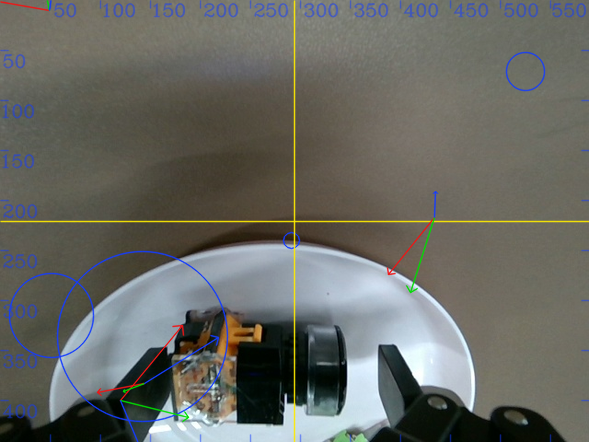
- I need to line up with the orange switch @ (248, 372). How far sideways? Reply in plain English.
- The left-right offset of the orange switch @ (248, 372) with respect to the end effector is 7 millimetres to the left.
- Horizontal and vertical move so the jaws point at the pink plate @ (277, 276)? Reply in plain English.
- Before approaching the pink plate @ (277, 276), the arm must first move 3 millimetres to the right and 40 millimetres up.
